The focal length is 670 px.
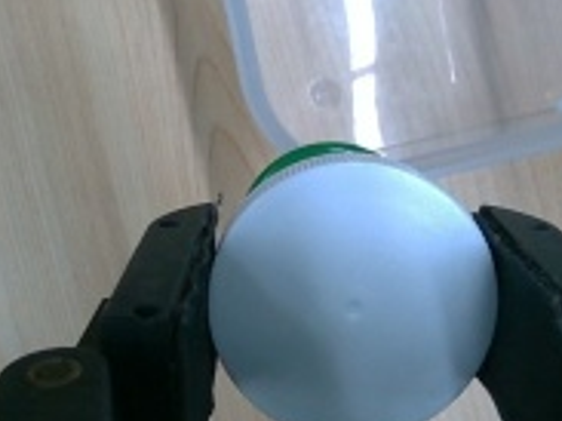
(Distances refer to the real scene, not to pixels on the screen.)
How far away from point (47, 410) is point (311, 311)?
0.121ft

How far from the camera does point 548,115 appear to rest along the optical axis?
0.913 feet

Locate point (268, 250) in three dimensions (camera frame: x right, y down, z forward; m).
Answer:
(-0.002, 0.005, 0.088)

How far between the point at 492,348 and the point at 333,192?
1.26 inches

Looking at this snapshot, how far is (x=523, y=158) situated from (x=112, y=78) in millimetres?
172

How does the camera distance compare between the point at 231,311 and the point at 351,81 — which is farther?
the point at 351,81

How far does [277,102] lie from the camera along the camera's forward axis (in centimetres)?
27.1

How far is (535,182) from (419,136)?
2.12 inches

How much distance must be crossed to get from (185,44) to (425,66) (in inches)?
3.85

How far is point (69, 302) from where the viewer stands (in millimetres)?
273

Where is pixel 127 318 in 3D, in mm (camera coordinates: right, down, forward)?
(-16, 12, 72)

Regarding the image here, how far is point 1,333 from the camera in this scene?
272mm

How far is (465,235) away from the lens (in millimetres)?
89

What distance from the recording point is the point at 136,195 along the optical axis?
10.68 inches

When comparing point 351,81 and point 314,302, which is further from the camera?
point 351,81

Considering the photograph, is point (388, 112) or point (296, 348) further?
point (388, 112)

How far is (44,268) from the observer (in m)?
0.27

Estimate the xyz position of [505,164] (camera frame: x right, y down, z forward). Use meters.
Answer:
(0.094, -0.019, 0.279)

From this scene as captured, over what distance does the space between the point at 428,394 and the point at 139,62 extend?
8.29 inches

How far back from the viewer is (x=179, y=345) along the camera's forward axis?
0.240 feet

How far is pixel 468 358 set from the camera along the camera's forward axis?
0.295ft
